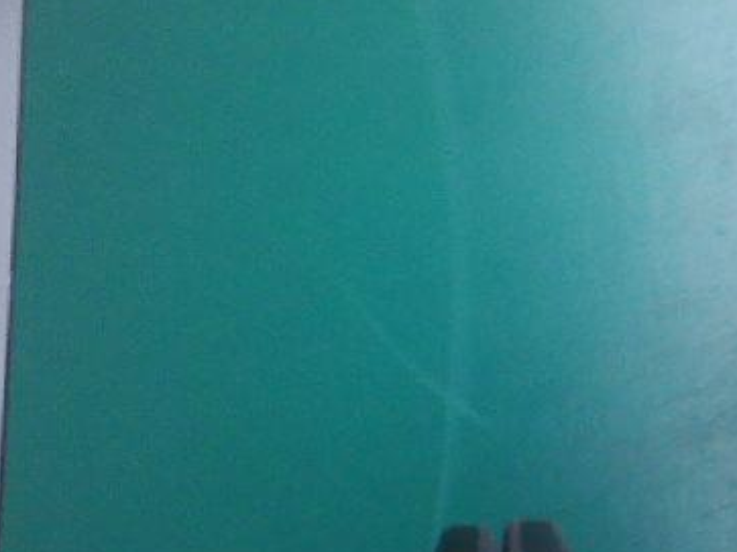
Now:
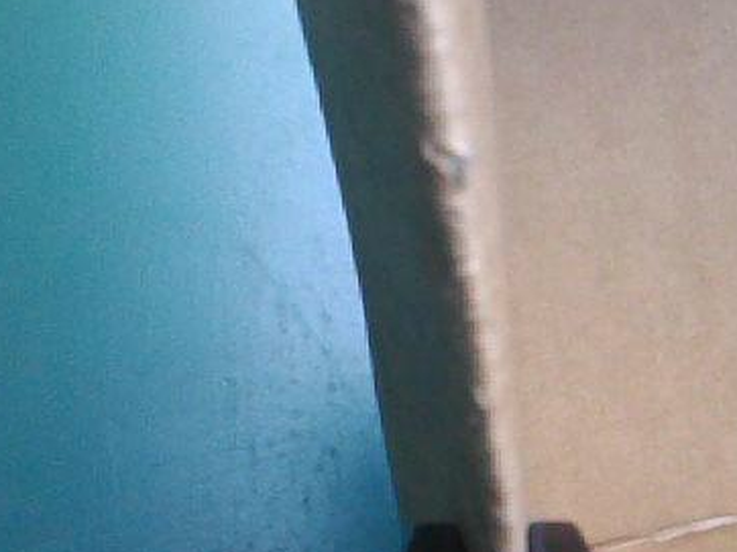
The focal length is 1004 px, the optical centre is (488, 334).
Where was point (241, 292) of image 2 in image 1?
out of view
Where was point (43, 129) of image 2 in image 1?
out of view
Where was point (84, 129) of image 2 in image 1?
out of view
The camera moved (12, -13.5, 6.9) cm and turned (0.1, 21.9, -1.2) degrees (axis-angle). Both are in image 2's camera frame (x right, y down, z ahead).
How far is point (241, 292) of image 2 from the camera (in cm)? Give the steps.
Match in image 1: out of view, so can't triangulate
Depth by eye ≈ 36.2 cm
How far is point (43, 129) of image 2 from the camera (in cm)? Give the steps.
Match in image 1: out of view, so can't triangulate
Depth by eye ≈ 36.3 cm
